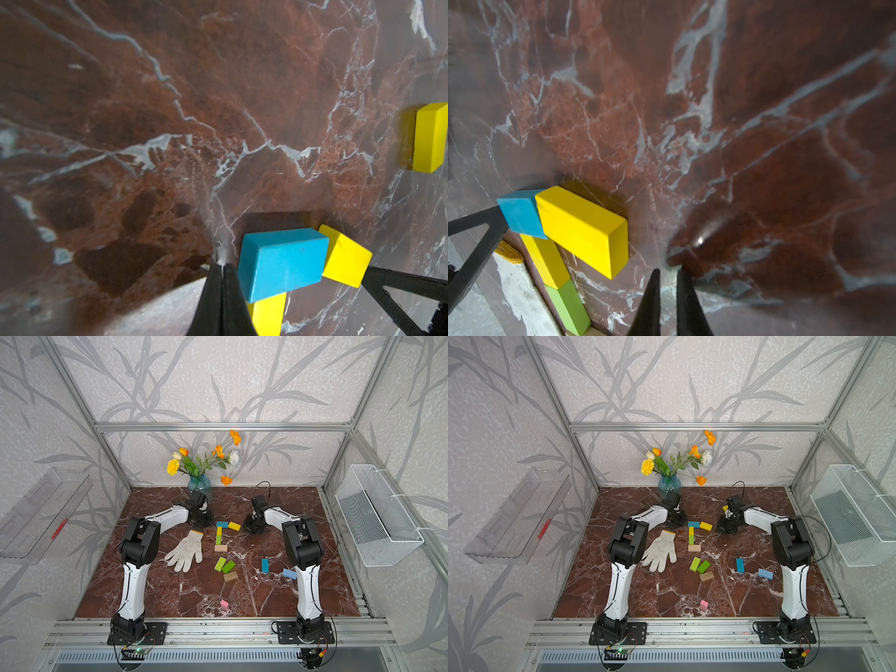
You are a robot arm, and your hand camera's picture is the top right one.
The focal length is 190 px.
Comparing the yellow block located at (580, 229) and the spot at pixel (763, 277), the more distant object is the yellow block located at (580, 229).
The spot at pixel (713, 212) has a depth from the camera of 7.5 centimeters.
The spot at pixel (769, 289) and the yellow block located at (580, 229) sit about 9.2 centimeters from each other.
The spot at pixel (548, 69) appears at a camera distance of 9.4 centimeters.
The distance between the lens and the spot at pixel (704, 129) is 6.6 centimeters.
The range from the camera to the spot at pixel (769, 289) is 7.5 centimeters.
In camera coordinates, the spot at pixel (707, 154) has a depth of 6.9 centimeters.
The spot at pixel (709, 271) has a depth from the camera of 8.6 centimeters.
